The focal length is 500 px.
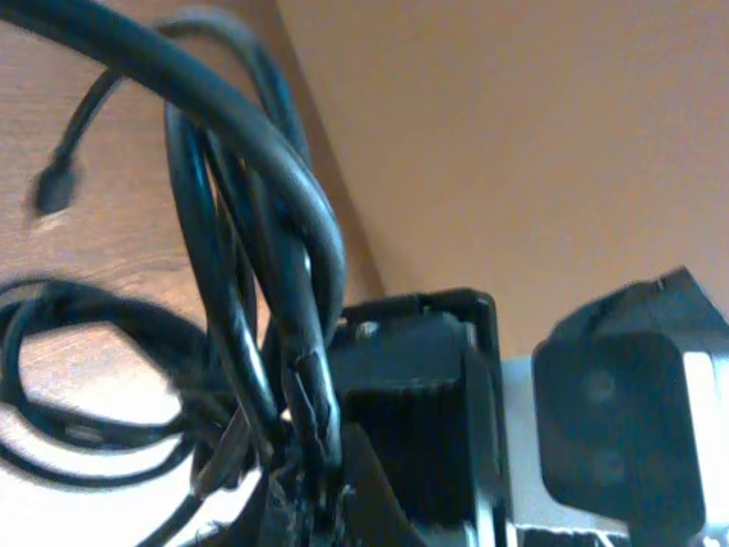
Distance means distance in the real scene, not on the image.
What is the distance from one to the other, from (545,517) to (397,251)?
28.66 inches

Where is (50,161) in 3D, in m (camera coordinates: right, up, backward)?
(-0.263, 0.094, -0.395)

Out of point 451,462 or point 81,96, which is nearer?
point 451,462

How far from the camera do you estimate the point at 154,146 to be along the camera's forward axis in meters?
0.498

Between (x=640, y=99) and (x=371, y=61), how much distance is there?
391 millimetres

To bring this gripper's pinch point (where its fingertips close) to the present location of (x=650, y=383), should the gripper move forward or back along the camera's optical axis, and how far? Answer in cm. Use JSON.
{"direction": "forward", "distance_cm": 2.1}

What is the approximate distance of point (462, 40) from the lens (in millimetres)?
740

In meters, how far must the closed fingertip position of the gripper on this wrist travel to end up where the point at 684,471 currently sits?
0.076

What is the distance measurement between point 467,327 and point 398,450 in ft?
0.142

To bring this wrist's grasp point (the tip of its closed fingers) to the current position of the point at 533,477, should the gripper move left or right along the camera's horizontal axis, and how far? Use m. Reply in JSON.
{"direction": "right", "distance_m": 0.054}

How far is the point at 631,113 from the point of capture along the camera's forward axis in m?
0.687

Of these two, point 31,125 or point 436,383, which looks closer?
point 436,383

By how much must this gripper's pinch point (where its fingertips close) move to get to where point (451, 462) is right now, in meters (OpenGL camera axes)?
(0.031, -0.019, -0.046)

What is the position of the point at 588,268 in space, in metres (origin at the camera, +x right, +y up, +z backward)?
(0.331, 0.008, -0.751)

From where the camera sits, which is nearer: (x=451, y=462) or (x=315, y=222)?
(x=315, y=222)

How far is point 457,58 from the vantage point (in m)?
0.749

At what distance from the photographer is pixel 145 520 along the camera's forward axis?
1.274 feet

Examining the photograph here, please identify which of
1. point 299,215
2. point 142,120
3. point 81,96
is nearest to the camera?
point 299,215

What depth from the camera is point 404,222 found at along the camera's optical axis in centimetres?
84.0

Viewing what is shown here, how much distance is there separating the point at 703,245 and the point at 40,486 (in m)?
0.796

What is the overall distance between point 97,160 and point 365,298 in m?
0.470

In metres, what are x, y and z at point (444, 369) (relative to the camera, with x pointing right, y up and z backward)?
(0.023, -0.028, -0.146)

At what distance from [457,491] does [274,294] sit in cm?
9.0

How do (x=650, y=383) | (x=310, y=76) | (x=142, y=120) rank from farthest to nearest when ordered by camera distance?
(x=310, y=76), (x=142, y=120), (x=650, y=383)

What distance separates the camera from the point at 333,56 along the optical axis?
81.7 cm

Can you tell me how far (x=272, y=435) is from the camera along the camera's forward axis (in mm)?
89

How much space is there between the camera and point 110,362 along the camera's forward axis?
1.297 feet
